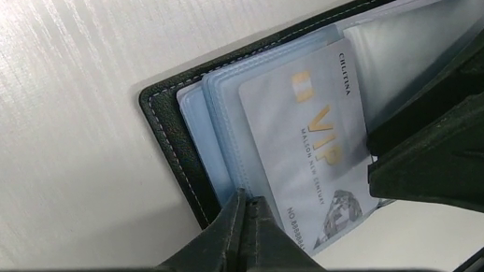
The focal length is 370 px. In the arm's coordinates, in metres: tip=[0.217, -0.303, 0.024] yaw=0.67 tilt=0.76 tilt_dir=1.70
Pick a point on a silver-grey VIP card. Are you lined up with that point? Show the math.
Silver-grey VIP card: pixel (304, 111)
Where the gripper would land, going straight down: (241, 196)
Offset right in the image ~ 0.023 m
Offset up in the image ~ 0.037 m
Image right, in the arm's axes = (cos(yaw), sin(yaw)) = (cos(0.67), sin(0.67)) = (0.784, 0.621)
Image up, in the arm's axes = (-sin(yaw), cos(yaw)) = (-0.621, 0.784)
Move = offset right * image right + offset up * image up = 0.023 * (0.784, 0.621) + 0.037 * (-0.621, 0.784) = (-0.005, 0.043) m
Goal = tip + move = (0.217, -0.303) + (-0.005, 0.043) = (0.212, -0.260) m
Length of the move = sqrt((-0.005)**2 + 0.043**2) = 0.043 m
Lined up (within 0.02 m)? 0.043 >= 0.02, so no
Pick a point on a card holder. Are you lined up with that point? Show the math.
Card holder: pixel (158, 102)
Where the gripper would land, going straight down: (241, 196)
Offset right in the image ~ -0.033 m
Offset up in the image ~ 0.042 m
Image right, in the arm's axes = (cos(yaw), sin(yaw)) = (cos(0.67), sin(0.67)) = (0.784, 0.621)
Image up, in the arm's axes = (-sin(yaw), cos(yaw)) = (-0.621, 0.784)
Move = offset right * image right + offset up * image up = -0.033 * (0.784, 0.621) + 0.042 * (-0.621, 0.784) = (-0.052, 0.012) m
Goal = tip + move = (0.217, -0.303) + (-0.052, 0.012) = (0.165, -0.291) m
Length of the move = sqrt((-0.052)**2 + 0.012**2) = 0.053 m
Lined up (within 0.02 m)? 0.053 >= 0.02, so no
